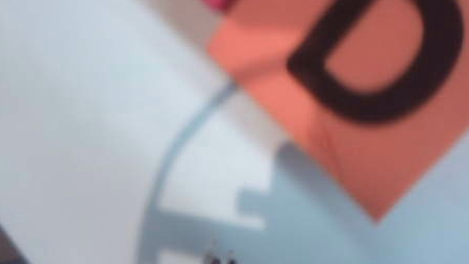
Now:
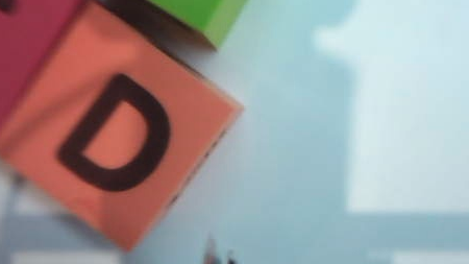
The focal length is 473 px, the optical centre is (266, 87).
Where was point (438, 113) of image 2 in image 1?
out of view
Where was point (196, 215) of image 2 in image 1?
[461, 158]
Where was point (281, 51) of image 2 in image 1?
out of view
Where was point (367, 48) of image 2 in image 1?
out of view
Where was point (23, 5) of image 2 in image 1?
out of view
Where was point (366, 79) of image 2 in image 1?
out of view
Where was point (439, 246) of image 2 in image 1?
out of view
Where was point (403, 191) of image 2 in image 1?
out of view
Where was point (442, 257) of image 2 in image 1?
out of view
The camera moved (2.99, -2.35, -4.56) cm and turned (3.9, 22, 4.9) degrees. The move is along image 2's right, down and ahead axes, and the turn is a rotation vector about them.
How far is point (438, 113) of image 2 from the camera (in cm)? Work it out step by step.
Match in image 1: out of view, so can't triangulate
Estimated depth ~ 18.4 cm
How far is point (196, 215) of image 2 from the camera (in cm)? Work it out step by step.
Match in image 1: (461, 158)
Lens distortion: small
Without the rotation = (461, 158) rotated by (-3.9, -22, -4.9) degrees = (277, 176)
Disparity in x = 277 - 196 = 81 px
Pixels from centre = 277 - 266 = 11 px
Depth = (focal length * move right - pixels from centre * move ahead) / disparity = (473 * 2.99 - 11 * (-4.56)) / 81 = (1414.27 - (-50.16)) / 81 = 1464.43 / 81 = 18.1 cm
